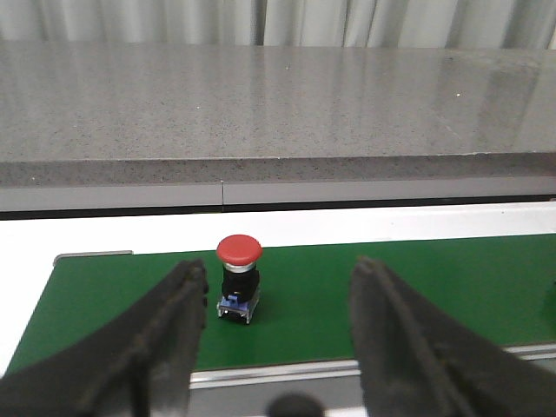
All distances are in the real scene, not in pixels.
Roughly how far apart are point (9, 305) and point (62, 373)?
50.3 centimetres

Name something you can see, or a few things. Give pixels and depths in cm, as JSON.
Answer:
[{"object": "red button", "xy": [237, 276], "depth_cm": 36.5}, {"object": "speckled grey stone ledge", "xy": [278, 113], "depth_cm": 73.7}]

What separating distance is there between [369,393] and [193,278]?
5.0cm

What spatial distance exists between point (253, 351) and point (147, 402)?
30.1cm

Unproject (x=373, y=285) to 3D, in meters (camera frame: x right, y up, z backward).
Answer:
(0.023, -0.023, -0.103)

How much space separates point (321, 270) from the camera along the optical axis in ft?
1.48

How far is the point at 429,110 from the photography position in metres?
0.78

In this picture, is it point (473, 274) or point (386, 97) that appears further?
point (386, 97)

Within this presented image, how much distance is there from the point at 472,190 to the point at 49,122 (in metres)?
0.67

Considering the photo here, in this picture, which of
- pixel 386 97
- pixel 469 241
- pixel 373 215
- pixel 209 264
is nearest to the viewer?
pixel 209 264

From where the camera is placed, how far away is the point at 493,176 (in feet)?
2.20

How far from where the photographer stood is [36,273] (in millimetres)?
523

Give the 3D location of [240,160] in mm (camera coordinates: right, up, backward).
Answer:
(-54, 41, -599)

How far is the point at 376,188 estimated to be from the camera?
0.66 meters

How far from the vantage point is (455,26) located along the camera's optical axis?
1144 millimetres

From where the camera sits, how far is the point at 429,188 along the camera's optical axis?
0.67 m

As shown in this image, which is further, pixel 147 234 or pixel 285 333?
pixel 147 234

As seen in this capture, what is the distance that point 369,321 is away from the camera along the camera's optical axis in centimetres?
10.4
